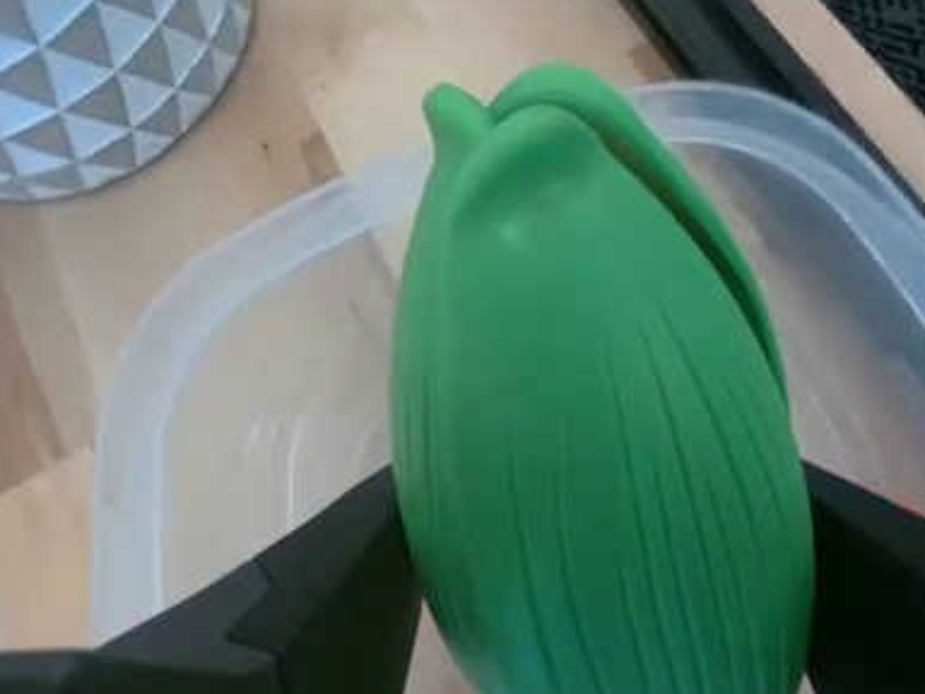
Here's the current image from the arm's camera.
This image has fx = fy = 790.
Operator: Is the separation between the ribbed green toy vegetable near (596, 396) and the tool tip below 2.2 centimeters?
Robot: No
